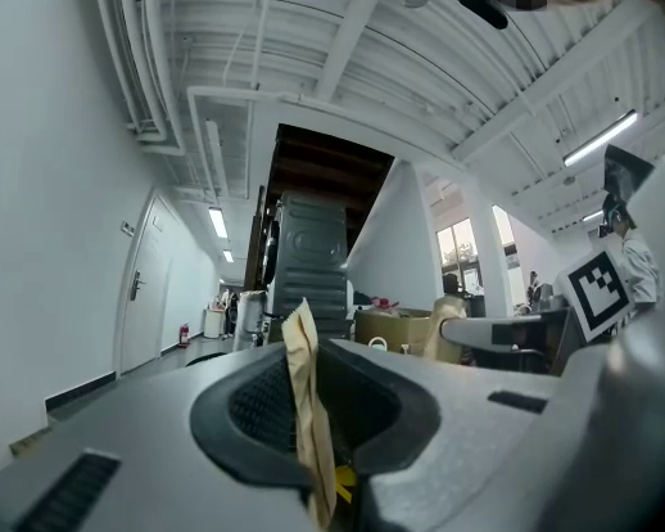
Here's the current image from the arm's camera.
Which lies at the greater depth: pixel 292,201 or pixel 154,212?
[A] pixel 154,212 [B] pixel 292,201
=> A
At what distance from the camera does pixel 396,99 appear?
[A] 5 feet [B] 3 feet
=> A
What is the distance between the camera and pixel 299,106?
[A] 4 feet [B] 2 feet
=> A
Compute the depth of pixel 280,131 in camera coordinates.
[A] 3 feet [B] 5 feet
=> B
What's the distance between pixel 280,131 and pixel 154,212?
[A] 11 feet [B] 21 feet [C] 3 feet [D] 6 feet
=> D
How far does the camera sit from pixel 369,174?
[A] 7 feet [B] 12 feet
=> A
